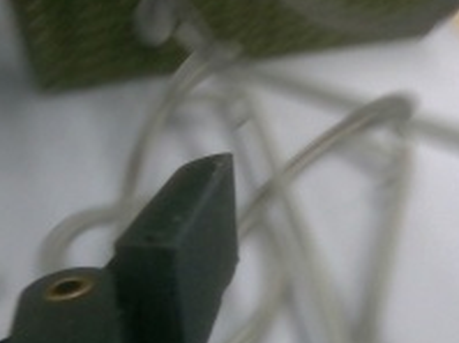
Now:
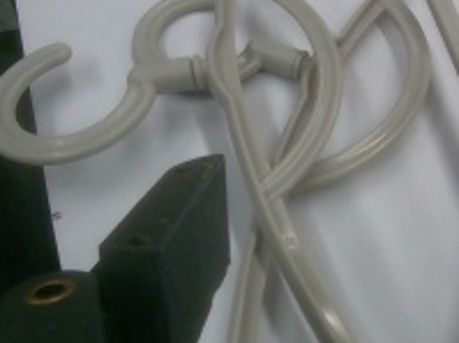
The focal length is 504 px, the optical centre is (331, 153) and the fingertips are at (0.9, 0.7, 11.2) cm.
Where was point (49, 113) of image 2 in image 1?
out of view
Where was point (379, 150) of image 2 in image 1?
out of view
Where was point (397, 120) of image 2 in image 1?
[262, 318]
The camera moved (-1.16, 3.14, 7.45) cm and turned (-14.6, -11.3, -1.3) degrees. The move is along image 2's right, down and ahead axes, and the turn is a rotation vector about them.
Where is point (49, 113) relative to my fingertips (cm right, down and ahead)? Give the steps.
Match in image 1: out of view, so can't triangulate
Depth by eye ≈ 20.7 cm
Right of the camera = (x − centre x) × depth ÷ focal length = (49 − 331) × 20.7 ÷ 504 = -11.6 cm
Down from the camera = (y − centre y) × depth ÷ focal length = (113 − 153) × 20.7 ÷ 504 = -1.6 cm
From the fingertips = (right, down, depth) − fingertips = (-11.6, -1.6, 20.7) − (0.9, 0.7, 11.2) = (-12.5, -2.3, 9.5) cm
Between the fingers? no
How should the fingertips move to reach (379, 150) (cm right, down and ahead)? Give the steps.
Match in image 1: out of view, so can't triangulate
Depth by eye ≈ 20.0 cm
Right of the camera = (x − centre x) × depth ÷ focal length = (379 − 331) × 20.0 ÷ 504 = 1.9 cm
Down from the camera = (y − centre y) × depth ÷ focal length = (150 − 153) × 20.0 ÷ 504 = -0.1 cm
From the fingertips = (right, down, depth) − fingertips = (1.9, -0.1, 20.0) − (0.9, 0.7, 11.2) = (1.0, -0.8, 8.8) cm
Between the fingers? no
